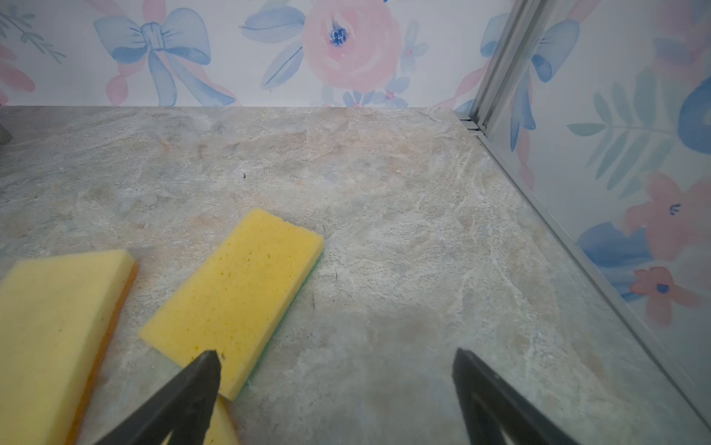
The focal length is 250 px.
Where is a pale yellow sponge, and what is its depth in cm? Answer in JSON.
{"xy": [223, 312], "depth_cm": 15.9}
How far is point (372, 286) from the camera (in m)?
0.200
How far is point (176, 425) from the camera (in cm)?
7.0
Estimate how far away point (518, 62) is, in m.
0.362
